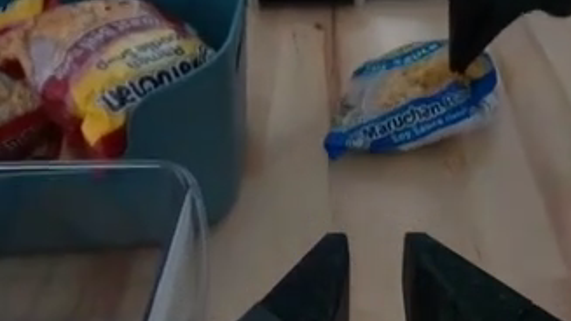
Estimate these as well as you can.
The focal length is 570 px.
So how far away from us is the surface at column 383, row 292 in this picture? Reply in plain English.
Roughly 11.8 in.
So how far away from us is the surface at column 213, row 42 in this picture? Reply in plain English.
Roughly 16.1 in.
So how far away from us is the surface at column 171, row 128 in this picture? Reply in plain English.
Roughly 10.8 in.
So how far away from us is the surface at column 346, row 89 in this picture? Reply in plain English.
Roughly 17.7 in.
So how far away from us is the surface at column 383, row 285 in this picture? Reply in plain English.
Roughly 11.9 in.
So how far away from us is the surface at column 318, row 285 in this picture? Reply in plain English.
Roughly 3.2 in.
